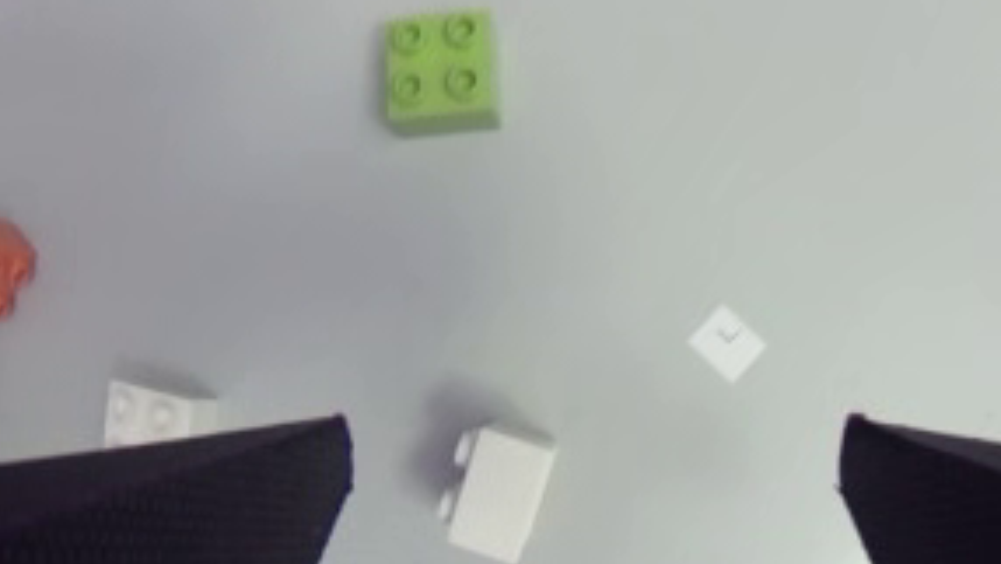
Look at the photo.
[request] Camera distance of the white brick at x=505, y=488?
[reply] 19.4 cm
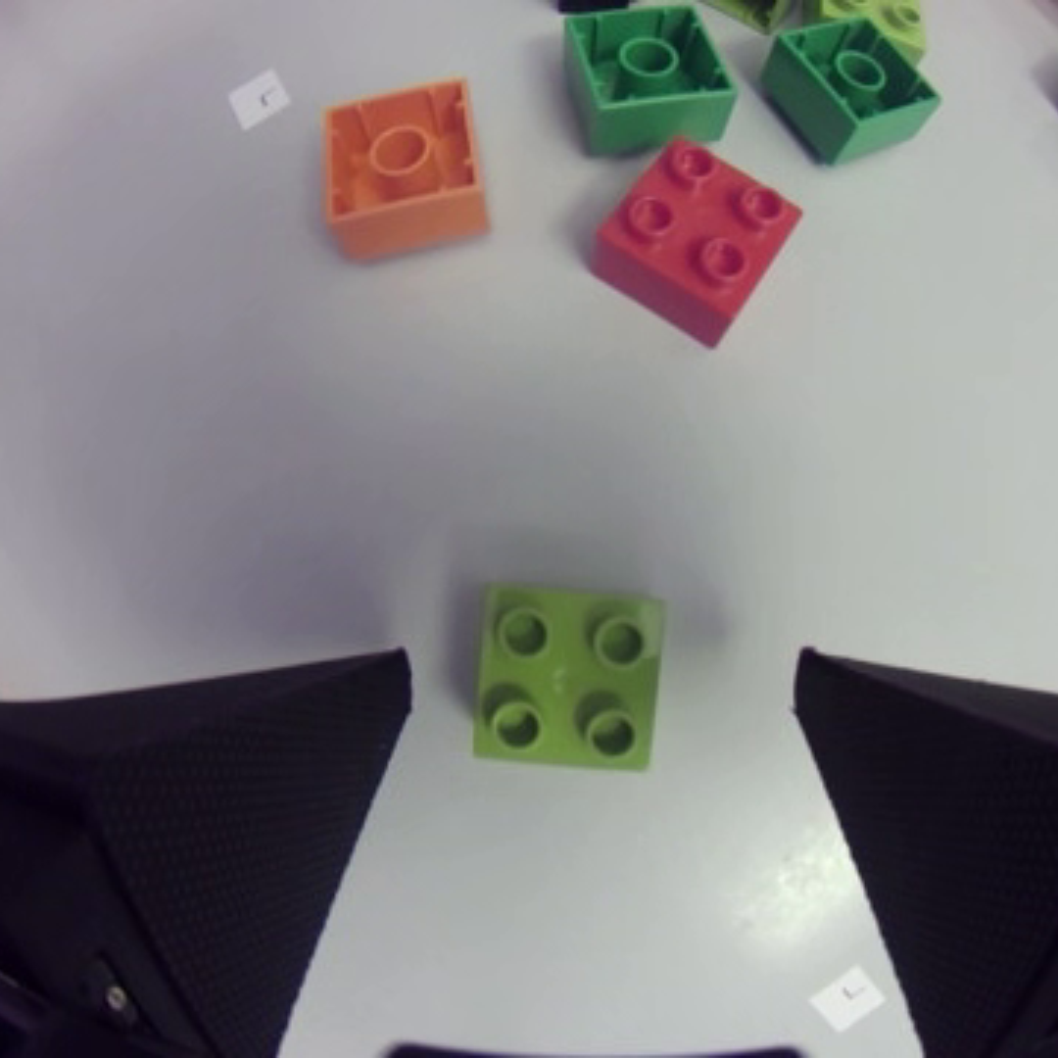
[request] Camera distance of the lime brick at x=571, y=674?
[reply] 11.3 cm
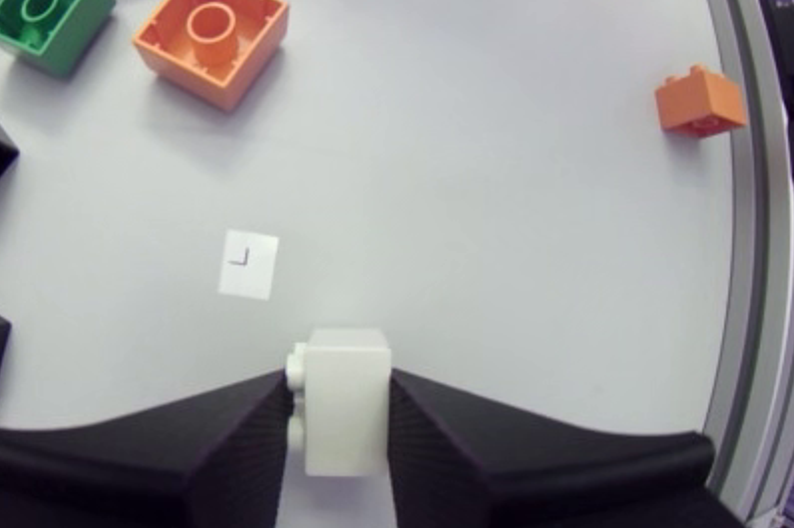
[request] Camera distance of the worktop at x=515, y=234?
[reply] 14.1 cm
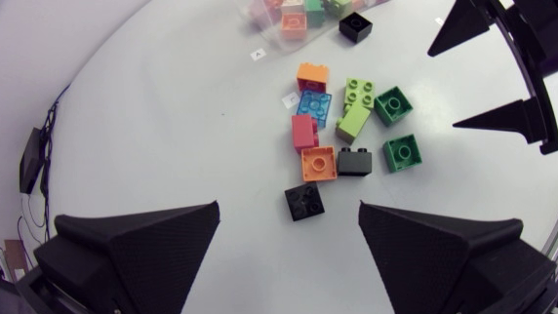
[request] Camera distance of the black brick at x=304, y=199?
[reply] 20.4 cm
